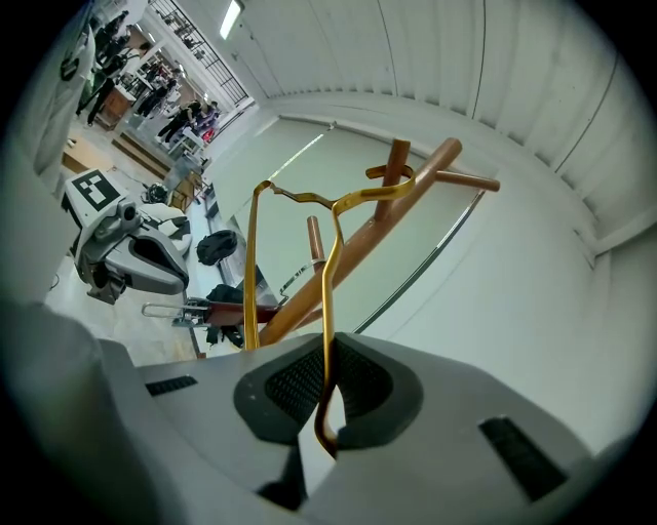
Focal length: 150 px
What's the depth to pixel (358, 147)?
130.0 centimetres.
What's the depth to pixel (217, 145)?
274.7 centimetres.
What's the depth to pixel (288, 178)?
146.5 centimetres.
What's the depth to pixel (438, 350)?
52.4 centimetres.
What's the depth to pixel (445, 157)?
18.4 centimetres.
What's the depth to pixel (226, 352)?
93.0 centimetres.
